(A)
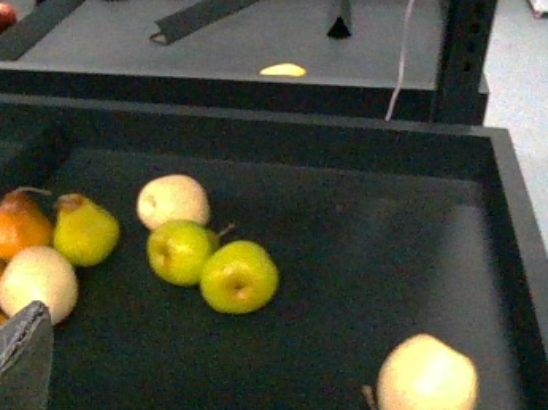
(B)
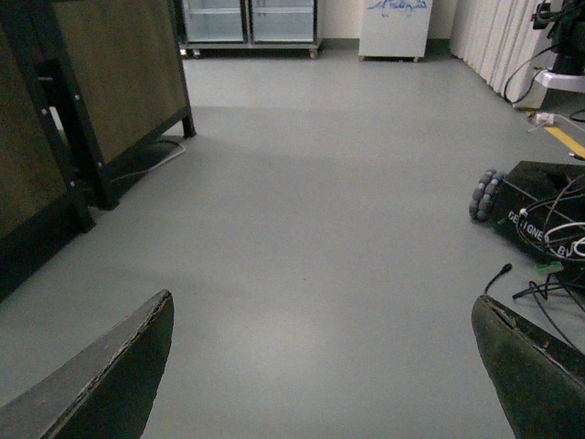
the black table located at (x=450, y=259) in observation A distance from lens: 73.4 centimeters.
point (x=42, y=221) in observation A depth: 71.8 centimeters.
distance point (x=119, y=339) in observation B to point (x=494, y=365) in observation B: 8.8 centimeters.
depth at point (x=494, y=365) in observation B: 8.9 centimeters.
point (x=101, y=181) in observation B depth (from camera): 115.9 centimeters.
